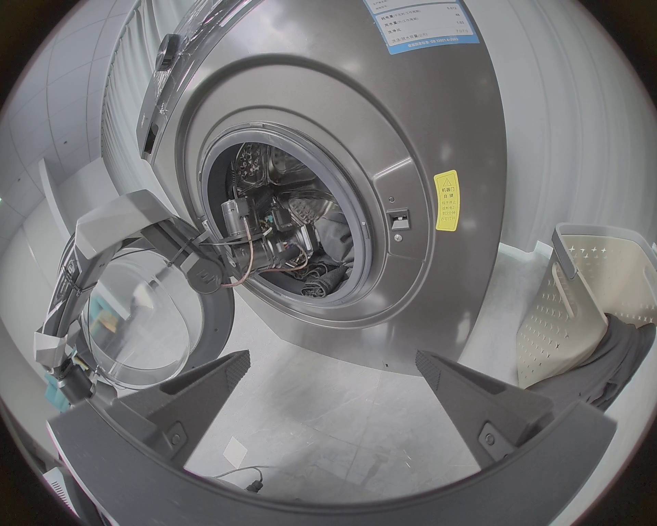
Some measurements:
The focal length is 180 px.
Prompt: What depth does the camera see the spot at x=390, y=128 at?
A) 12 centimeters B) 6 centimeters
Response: A) 12 centimeters

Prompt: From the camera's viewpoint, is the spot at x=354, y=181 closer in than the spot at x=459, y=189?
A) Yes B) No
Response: B) No

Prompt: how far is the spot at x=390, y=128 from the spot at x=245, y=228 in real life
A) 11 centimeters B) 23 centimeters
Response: B) 23 centimeters

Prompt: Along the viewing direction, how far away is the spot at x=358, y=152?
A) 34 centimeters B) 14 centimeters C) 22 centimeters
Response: B) 14 centimeters

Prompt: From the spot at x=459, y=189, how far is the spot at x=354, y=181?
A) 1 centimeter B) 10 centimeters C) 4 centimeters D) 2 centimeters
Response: B) 10 centimeters

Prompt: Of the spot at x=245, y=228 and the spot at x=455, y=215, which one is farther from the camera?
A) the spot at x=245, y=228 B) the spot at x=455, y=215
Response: A) the spot at x=245, y=228

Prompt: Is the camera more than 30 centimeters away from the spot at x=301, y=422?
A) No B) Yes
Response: B) Yes

